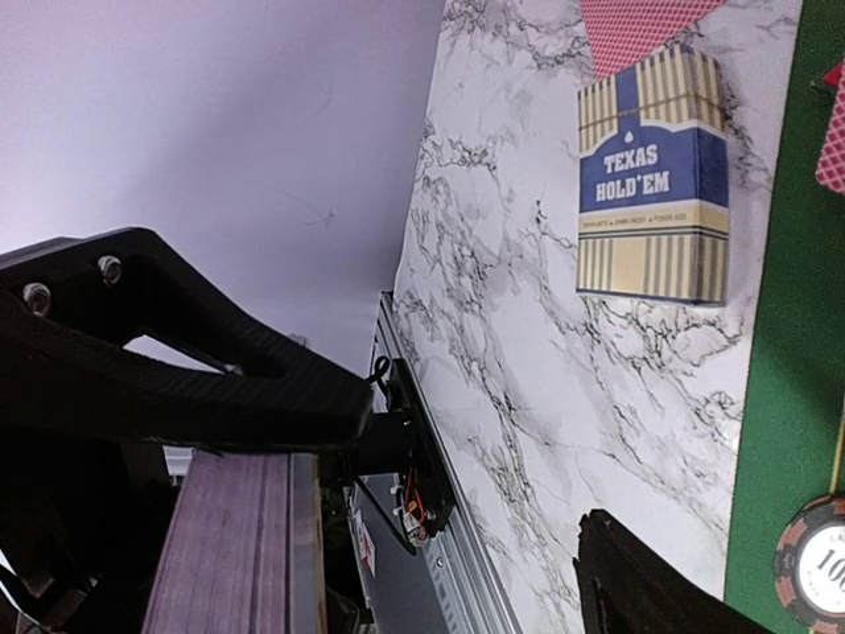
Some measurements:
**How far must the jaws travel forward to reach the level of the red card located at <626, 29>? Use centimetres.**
14.2 centimetres

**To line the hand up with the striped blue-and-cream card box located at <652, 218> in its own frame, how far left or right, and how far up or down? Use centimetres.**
8.2 centimetres right, 5.6 centimetres up

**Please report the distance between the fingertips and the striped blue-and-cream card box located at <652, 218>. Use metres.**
0.126 metres

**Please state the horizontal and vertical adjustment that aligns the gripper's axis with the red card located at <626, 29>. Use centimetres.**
9.8 centimetres right, 13.2 centimetres up

